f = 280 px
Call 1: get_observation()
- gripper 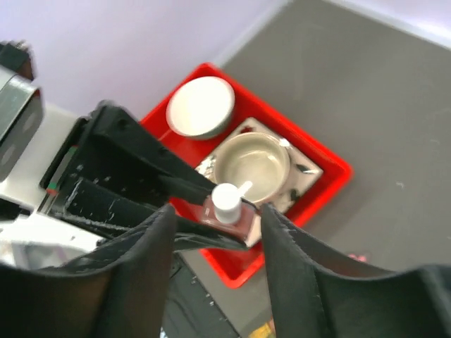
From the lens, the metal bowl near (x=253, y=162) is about 57.4 centimetres away.
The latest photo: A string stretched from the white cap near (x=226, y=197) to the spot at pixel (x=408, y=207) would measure 45.2 centimetres.
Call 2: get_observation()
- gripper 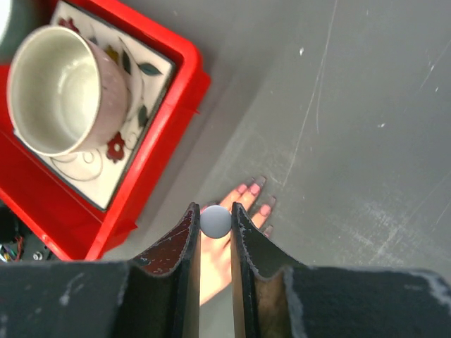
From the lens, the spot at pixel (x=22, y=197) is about 37.0 centimetres away.
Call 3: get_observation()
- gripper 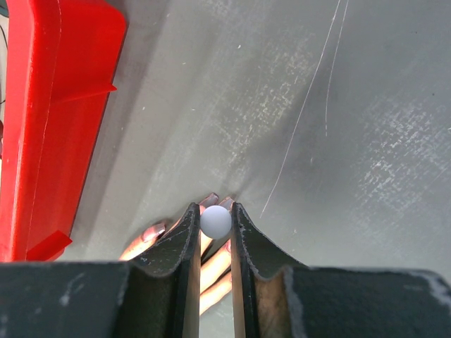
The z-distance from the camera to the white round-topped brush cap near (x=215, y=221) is 13.1 centimetres.
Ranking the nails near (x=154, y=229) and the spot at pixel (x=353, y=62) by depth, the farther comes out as the nails near (x=154, y=229).
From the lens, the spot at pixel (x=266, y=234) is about 19.8 centimetres away.
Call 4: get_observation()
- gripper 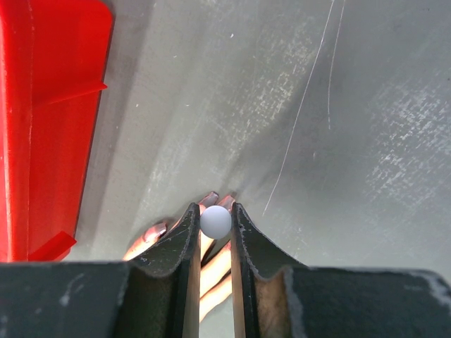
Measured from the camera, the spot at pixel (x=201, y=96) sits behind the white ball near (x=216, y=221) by 3.6 centimetres.
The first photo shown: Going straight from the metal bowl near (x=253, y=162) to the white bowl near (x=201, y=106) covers 18.1 centimetres.
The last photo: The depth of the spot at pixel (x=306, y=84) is 13.9 centimetres.
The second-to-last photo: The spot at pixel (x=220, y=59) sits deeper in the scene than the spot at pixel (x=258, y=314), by 10.6 centimetres.
